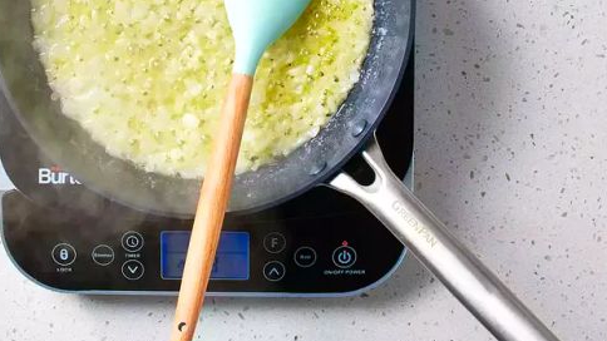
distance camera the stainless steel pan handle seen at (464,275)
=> 974mm.
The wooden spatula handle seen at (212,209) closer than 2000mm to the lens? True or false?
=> True.
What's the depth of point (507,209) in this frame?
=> 1128mm.
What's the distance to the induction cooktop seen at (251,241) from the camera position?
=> 1098mm.
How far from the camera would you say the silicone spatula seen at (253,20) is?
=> 1031mm.
